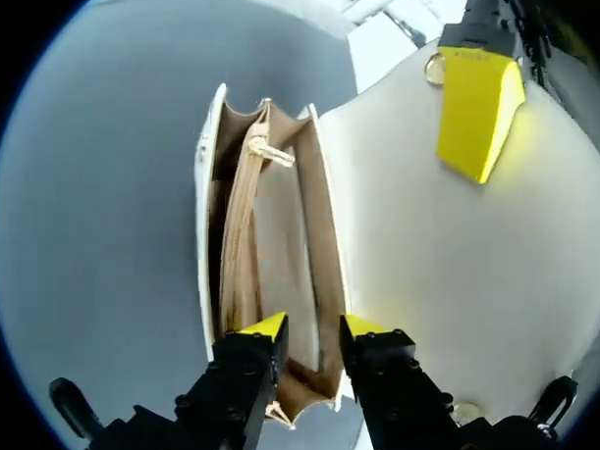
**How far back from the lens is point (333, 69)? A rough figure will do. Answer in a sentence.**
Looking through the camera, point (333, 69) is about 34 cm away.

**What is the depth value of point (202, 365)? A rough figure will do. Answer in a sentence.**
The camera sees point (202, 365) at a depth of 16 cm.

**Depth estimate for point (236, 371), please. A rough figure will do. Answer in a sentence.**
Along the camera's viewing axis, point (236, 371) is 6 cm out.

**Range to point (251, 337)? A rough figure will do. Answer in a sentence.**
The camera sees point (251, 337) at a depth of 8 cm.

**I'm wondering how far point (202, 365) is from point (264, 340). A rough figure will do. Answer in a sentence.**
Going straight from point (264, 340) to point (202, 365) covers 16 cm.

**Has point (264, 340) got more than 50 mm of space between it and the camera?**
Yes

